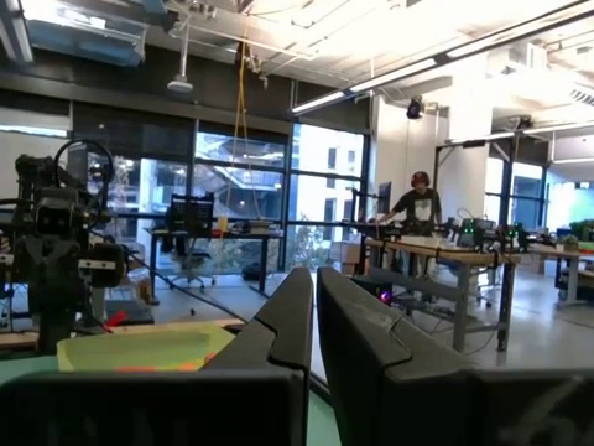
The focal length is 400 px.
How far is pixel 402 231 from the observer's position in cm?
453.0

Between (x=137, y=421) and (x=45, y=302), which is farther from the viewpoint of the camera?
(x=45, y=302)

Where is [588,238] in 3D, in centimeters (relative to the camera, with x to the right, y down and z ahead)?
(326.4, 17.3, 458.6)

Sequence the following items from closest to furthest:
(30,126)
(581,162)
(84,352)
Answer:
(84,352) → (30,126) → (581,162)

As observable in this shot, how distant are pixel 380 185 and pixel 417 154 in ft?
2.288

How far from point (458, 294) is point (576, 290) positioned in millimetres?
2427

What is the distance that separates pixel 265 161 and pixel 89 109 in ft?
7.584

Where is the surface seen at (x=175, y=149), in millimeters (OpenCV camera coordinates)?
(-1601, -965, 5234)

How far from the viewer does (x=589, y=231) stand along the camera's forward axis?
4.575m

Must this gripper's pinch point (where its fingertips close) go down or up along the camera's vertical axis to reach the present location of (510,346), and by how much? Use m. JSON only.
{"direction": "down", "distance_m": 1.066}

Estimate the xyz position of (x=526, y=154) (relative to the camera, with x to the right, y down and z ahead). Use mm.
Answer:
(3170, -951, 5643)

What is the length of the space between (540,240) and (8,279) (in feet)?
16.510

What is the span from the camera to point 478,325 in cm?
376.5

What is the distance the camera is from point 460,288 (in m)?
3.615

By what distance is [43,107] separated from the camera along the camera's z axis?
459.7 centimetres

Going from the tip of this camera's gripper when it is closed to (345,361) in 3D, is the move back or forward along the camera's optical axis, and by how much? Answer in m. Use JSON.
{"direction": "back", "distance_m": 0.031}

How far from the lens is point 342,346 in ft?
0.263

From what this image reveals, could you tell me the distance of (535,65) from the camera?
4417 mm

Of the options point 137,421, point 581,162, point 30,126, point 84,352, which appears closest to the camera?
point 137,421

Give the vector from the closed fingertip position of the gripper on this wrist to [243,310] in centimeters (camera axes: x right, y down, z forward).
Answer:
(-56.4, 87.6, 402.3)

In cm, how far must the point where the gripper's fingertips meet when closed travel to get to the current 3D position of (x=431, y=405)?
6.4

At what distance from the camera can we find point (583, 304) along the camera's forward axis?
5222 millimetres

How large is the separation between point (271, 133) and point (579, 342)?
425.8cm

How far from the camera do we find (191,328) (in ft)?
2.371

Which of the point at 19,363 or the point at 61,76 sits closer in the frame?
the point at 19,363

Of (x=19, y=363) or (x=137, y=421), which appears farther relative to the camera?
(x=19, y=363)

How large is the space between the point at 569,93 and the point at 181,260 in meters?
5.077
